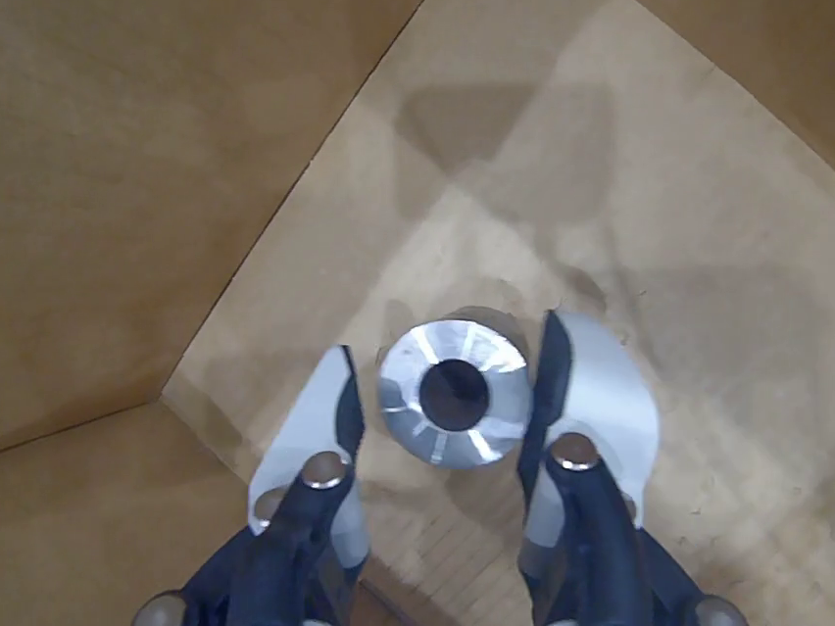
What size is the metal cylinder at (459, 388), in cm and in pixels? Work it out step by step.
Physical size ≈ 3.8 cm
Opposite edges: (379, 399), (528, 379)
Apparent size = √((528 − 379)² + (399 − 379)²) = 150 px
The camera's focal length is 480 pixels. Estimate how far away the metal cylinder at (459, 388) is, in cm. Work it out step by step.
Distance = focal length × physical size / apparent size = 480 × 3.8 / 150 = 12.2 cm
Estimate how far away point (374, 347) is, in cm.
17.0
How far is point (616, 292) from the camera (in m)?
0.155
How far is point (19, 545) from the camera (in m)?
0.117
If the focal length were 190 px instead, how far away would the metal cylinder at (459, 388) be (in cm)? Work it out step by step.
Distance = focal length × physical size / apparent size = 190 × 3.8 / 150 = 4.8 cm
